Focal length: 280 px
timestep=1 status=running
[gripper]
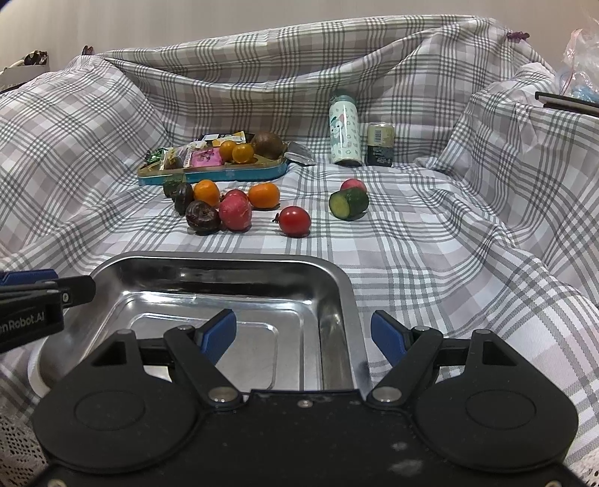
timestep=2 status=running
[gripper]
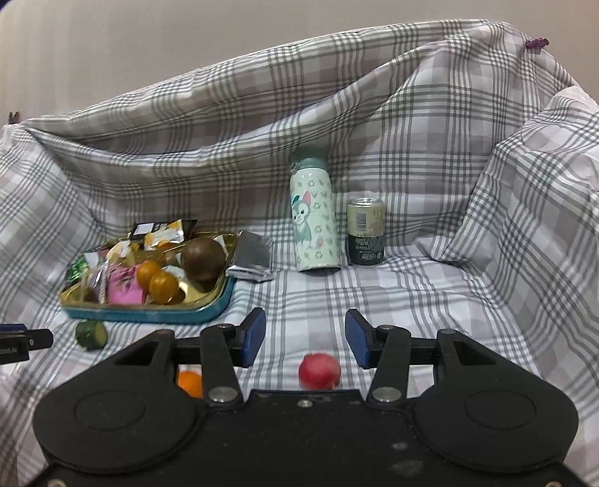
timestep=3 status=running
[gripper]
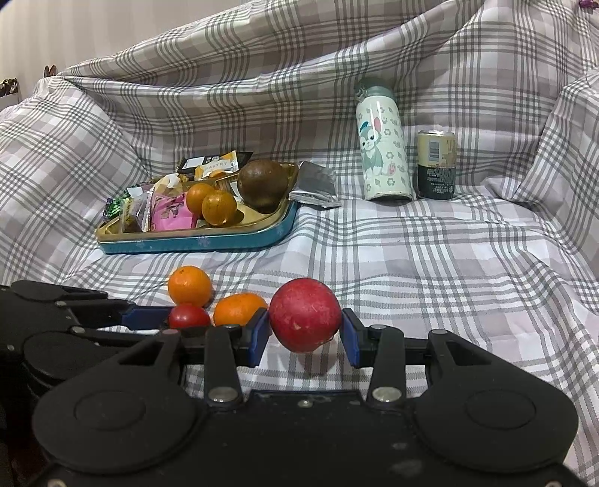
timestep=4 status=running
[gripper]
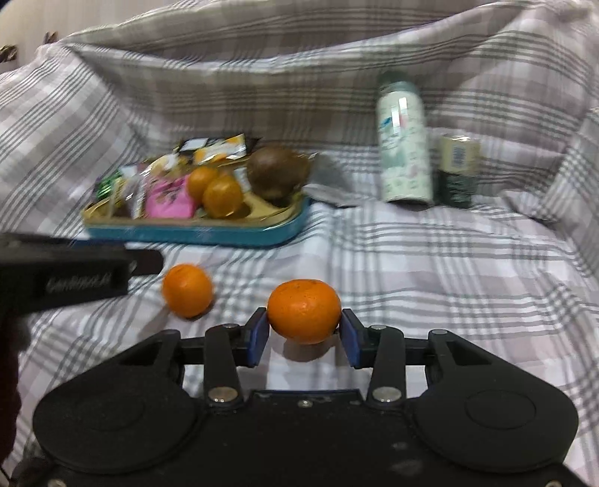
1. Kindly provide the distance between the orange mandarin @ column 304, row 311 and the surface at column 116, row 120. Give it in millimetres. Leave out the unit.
493
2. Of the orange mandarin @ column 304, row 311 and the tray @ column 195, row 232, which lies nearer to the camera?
orange mandarin
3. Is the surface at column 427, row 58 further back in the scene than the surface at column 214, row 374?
yes
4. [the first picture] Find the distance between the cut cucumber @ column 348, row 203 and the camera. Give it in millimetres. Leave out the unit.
337
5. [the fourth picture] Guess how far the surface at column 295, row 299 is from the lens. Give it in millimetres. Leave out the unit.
134
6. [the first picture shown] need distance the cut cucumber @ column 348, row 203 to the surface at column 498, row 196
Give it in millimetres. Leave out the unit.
262
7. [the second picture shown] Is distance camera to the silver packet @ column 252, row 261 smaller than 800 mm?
yes
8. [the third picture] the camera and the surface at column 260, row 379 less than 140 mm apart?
no
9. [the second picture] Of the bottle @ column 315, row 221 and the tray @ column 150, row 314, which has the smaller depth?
tray
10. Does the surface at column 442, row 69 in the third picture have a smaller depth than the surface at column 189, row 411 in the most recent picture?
no
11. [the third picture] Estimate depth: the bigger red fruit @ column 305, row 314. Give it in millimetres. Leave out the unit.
130
